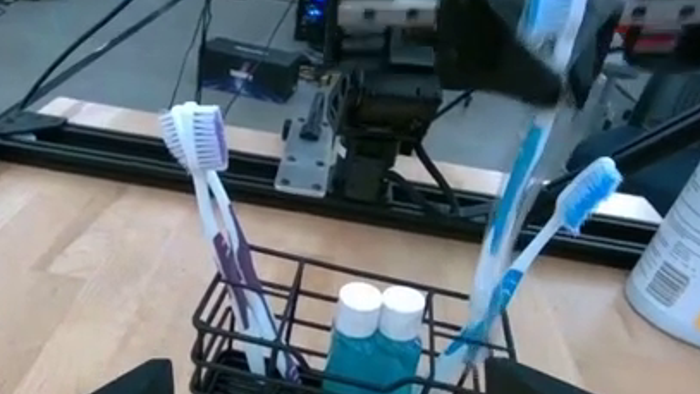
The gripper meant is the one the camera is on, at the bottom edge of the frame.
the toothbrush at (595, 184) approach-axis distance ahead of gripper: 163 millimetres
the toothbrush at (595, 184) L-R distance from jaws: right: 141 millimetres
